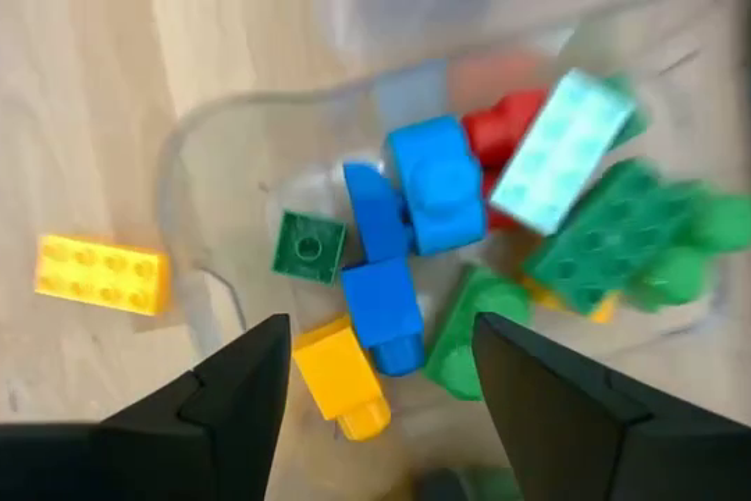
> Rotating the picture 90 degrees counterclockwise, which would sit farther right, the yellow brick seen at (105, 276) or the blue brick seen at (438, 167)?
The yellow brick.
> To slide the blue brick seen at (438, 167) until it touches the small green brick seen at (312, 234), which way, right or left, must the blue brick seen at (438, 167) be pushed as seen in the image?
Left.
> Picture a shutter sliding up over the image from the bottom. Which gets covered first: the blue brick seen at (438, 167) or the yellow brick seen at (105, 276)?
The yellow brick.
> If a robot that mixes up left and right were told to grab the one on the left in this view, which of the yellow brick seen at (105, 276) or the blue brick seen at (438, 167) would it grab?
The blue brick.
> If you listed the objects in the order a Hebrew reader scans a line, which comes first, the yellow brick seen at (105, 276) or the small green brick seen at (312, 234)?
The small green brick.
